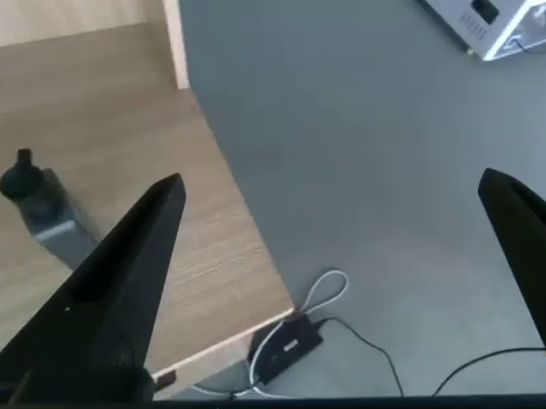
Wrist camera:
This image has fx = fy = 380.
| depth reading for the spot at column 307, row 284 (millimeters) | 1265 |
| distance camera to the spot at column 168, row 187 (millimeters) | 111 |
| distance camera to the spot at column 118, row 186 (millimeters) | 460 |
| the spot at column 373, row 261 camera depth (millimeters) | 1327 |
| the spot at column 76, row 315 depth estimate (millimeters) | 75 |
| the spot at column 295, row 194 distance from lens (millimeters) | 1355 |
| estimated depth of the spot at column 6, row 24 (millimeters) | 516 |
